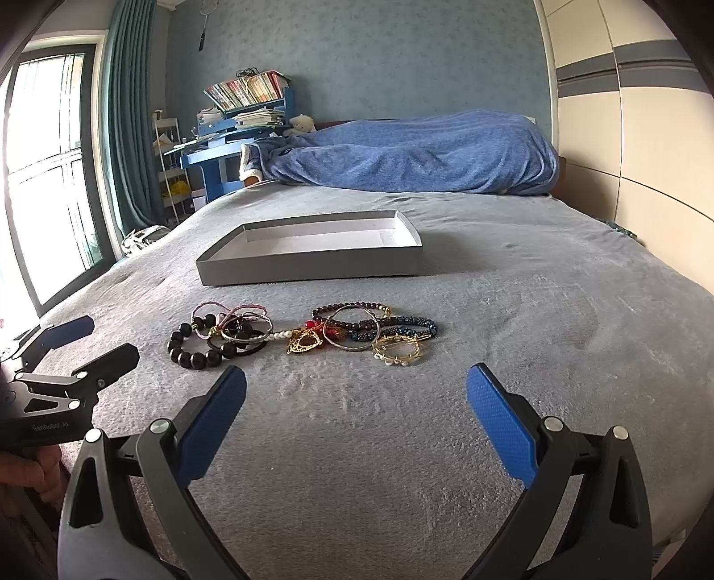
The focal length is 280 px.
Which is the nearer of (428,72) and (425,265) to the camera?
(425,265)

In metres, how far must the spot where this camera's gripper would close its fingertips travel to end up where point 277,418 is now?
0.072

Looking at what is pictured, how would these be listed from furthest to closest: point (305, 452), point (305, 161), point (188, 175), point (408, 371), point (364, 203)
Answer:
point (188, 175)
point (305, 161)
point (364, 203)
point (408, 371)
point (305, 452)

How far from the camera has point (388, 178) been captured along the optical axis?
1.015 m

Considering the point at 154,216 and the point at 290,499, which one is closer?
the point at 290,499

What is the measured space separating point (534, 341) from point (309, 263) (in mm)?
254

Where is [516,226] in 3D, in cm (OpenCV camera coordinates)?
(35.6, -14.4, 51.5)

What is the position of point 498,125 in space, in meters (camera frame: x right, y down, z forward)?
(0.617, -0.714, 0.890)

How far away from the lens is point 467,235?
18.28 inches

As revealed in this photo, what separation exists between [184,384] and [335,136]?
1395 mm

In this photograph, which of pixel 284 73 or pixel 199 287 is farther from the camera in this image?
pixel 284 73

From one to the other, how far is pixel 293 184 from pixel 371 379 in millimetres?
1114

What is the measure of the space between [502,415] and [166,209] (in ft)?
7.968

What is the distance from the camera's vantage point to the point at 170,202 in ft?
5.940

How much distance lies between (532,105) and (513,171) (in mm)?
1244

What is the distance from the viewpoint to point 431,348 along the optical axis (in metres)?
0.212

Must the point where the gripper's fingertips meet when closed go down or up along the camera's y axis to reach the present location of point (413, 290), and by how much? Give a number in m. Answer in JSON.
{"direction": "up", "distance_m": 0.039}

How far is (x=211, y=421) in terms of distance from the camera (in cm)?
7.7

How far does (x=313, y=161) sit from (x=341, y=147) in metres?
0.144

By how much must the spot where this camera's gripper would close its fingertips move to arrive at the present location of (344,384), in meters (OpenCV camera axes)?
(-0.007, 0.027, 0.055)

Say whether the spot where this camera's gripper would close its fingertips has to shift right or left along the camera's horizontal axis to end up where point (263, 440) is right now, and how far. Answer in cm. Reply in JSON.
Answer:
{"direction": "left", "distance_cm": 5.5}

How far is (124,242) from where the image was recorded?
54.26 inches

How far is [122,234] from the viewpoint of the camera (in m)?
1.447

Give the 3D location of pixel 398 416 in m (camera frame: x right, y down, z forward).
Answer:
(0.028, 0.077, 0.156)

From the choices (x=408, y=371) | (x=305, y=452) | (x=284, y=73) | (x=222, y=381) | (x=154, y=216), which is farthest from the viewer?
(x=154, y=216)

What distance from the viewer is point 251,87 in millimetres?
1399

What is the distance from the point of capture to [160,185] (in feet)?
5.662
